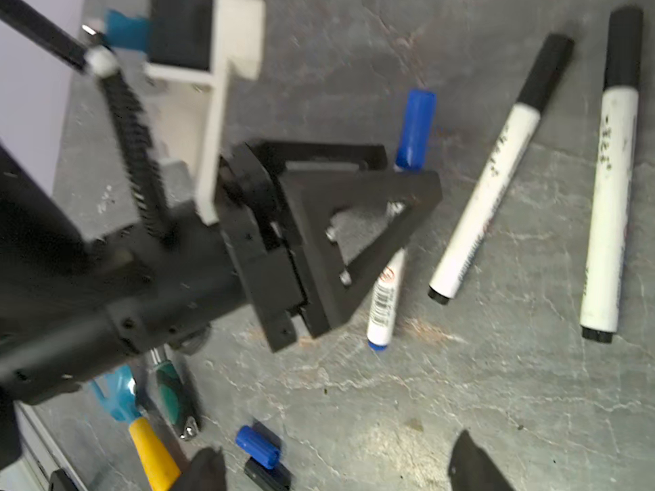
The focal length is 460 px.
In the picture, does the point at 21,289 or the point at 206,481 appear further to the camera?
the point at 21,289

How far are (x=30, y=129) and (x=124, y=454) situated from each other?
1.373 ft

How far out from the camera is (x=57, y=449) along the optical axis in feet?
1.881

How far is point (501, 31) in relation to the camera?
23.4 centimetres

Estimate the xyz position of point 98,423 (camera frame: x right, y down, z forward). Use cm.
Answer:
(-24.3, 17.6, 50.7)

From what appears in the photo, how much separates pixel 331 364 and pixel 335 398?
2.0 centimetres

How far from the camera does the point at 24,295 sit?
0.536 feet

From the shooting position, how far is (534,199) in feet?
0.728

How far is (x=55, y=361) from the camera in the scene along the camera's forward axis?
19.5 centimetres

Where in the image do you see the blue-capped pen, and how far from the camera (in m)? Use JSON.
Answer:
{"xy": [387, 297], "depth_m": 0.255}

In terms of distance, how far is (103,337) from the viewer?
200 mm

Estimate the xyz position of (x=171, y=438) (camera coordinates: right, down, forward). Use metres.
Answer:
(-0.136, 0.158, 0.417)

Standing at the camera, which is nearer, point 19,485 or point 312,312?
point 312,312

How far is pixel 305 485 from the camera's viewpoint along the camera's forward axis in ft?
1.032

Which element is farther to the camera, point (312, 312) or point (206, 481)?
point (312, 312)

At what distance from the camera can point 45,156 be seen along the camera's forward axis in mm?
633

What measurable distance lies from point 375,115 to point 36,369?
216 mm

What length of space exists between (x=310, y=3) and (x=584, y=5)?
7.43 inches
